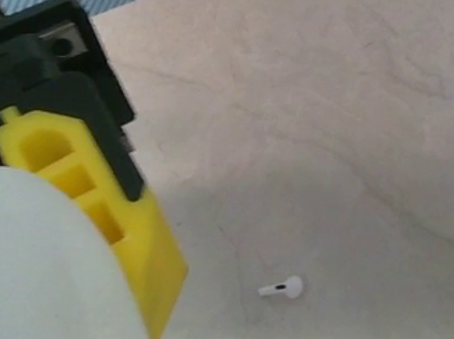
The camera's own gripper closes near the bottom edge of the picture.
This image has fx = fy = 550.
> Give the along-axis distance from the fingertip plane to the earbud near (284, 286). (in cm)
Close to 23.5 cm.
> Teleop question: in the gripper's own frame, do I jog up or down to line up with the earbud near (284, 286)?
Move down.
